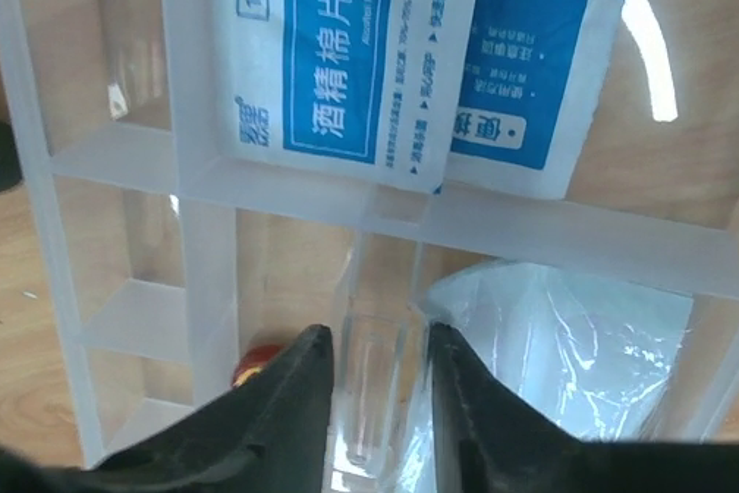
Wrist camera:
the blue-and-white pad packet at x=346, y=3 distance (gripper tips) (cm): 7.4
